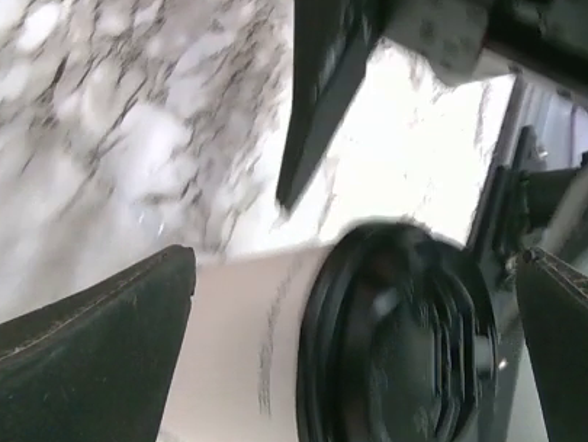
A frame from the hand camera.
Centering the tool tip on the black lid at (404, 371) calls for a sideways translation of 1.4 cm right.
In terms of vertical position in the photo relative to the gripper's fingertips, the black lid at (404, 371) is further down.
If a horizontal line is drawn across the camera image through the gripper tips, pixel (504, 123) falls above it.
